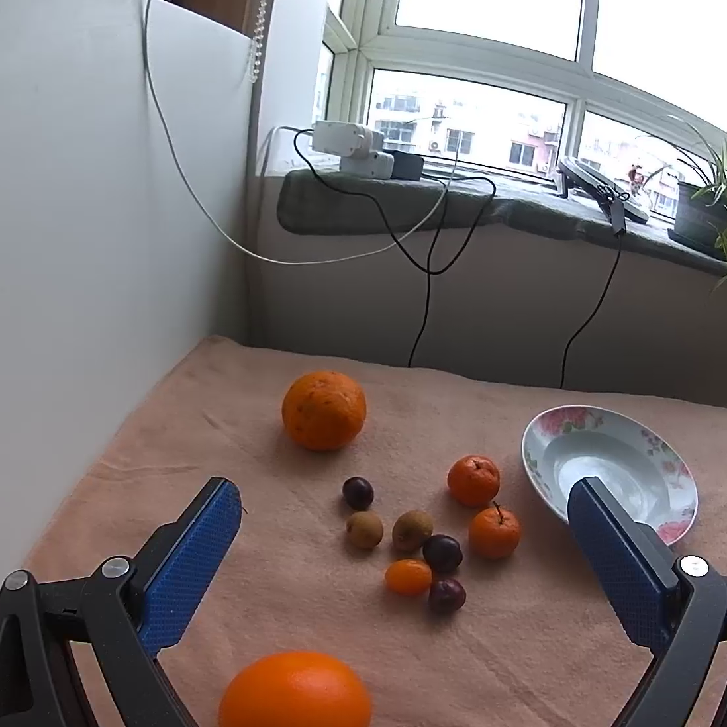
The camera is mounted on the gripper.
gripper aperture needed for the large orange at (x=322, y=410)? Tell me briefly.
Just about 0.070 metres.
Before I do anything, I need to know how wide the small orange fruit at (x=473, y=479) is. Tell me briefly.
The small orange fruit at (x=473, y=479): about 0.041 metres.
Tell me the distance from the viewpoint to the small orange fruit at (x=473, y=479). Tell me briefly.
Close to 0.297 metres.
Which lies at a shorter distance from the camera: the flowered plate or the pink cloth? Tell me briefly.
Should be the pink cloth.
